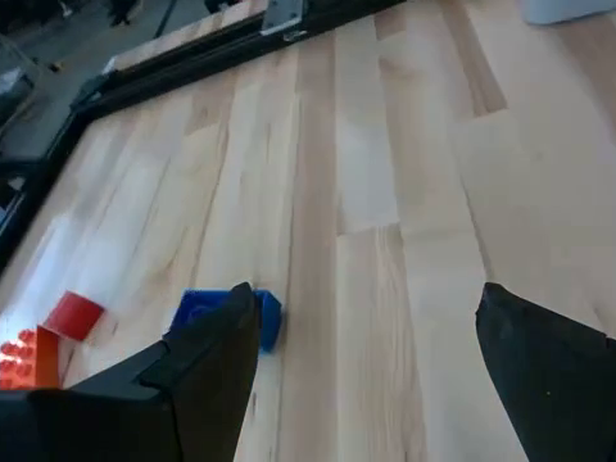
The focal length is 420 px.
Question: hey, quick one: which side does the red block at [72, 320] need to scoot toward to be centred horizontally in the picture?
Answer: Right.

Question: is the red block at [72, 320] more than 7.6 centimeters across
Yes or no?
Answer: No.

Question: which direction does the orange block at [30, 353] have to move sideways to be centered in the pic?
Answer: Right.

